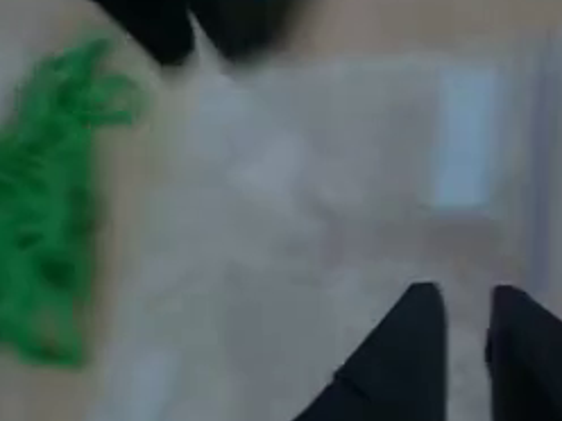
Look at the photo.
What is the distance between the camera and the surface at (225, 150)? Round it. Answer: The z-distance from the camera to the surface at (225, 150) is 29 centimeters.
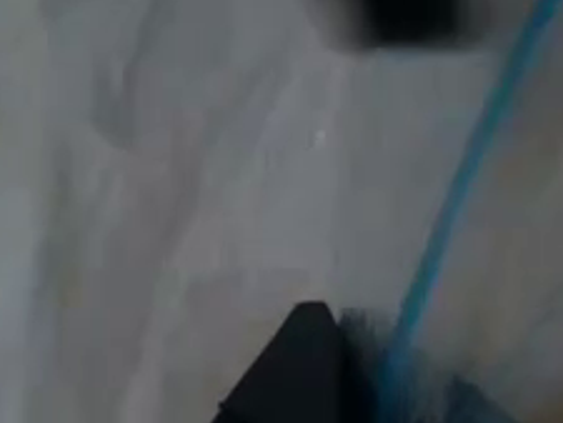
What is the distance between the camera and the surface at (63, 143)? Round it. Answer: The z-distance from the camera to the surface at (63, 143) is 15 centimeters.
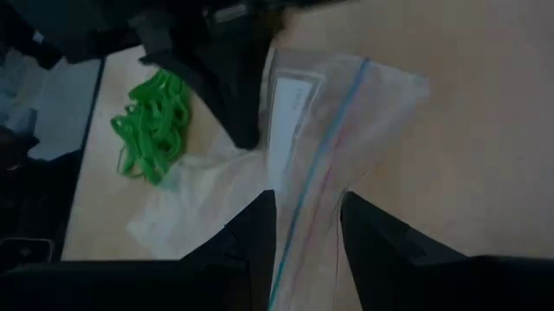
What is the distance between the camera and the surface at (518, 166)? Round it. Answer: The z-distance from the camera to the surface at (518, 166) is 11 centimeters.
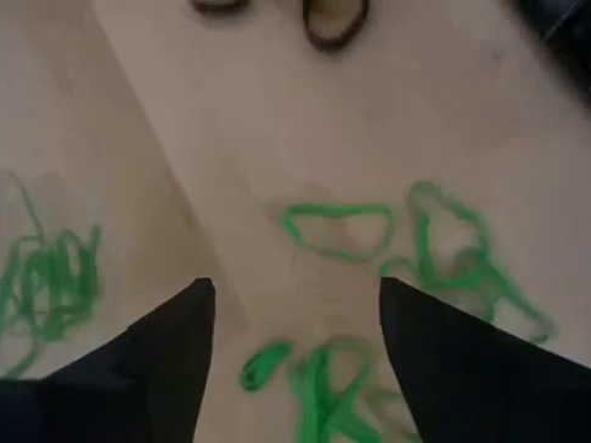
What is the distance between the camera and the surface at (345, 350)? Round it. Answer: The z-distance from the camera to the surface at (345, 350) is 25 centimeters.
